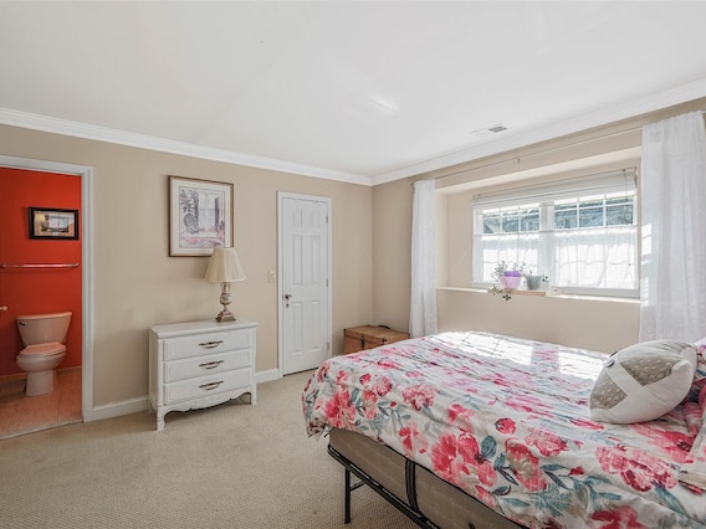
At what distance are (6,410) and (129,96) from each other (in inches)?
120

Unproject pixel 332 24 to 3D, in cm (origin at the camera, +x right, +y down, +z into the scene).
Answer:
(-10, -115, 174)

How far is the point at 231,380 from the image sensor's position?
3289 mm

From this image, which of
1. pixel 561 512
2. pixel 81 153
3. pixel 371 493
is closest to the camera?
pixel 561 512

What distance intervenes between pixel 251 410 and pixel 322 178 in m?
2.73

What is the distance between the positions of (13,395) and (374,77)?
180 inches

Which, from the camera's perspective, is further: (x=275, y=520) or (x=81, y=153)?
(x=81, y=153)

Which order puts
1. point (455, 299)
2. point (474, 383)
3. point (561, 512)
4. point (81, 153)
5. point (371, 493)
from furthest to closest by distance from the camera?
point (455, 299) > point (81, 153) > point (371, 493) > point (474, 383) > point (561, 512)

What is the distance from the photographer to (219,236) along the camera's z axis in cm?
375

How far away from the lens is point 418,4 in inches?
63.5

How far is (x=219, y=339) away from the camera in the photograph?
10.6ft

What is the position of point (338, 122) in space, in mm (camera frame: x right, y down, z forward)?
(-117, -1156, 2962)

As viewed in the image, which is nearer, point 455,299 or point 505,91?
point 505,91

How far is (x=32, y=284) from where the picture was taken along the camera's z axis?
4.21 m

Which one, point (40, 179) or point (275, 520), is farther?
point (40, 179)

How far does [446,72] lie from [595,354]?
6.47 ft

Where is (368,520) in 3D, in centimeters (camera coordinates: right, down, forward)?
(8, 133, 189)

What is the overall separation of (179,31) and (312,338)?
339 centimetres

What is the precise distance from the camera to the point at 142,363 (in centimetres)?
332

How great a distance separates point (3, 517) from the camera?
191 centimetres

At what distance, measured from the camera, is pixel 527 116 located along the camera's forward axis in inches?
113

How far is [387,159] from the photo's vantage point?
407 cm

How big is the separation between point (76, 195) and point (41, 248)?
0.75 metres
